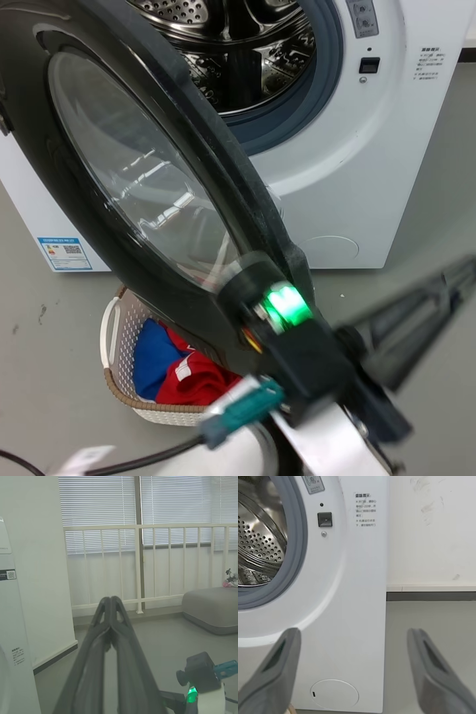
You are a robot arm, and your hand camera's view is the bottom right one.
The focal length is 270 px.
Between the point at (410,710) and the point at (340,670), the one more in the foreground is the point at (340,670).
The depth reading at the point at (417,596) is 1.124 m.
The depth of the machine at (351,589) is 0.466 m.
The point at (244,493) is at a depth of 0.787 m.
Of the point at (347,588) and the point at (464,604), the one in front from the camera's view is the point at (347,588).
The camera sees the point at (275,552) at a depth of 0.864 m.
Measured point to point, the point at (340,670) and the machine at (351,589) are 0.195 m apart.
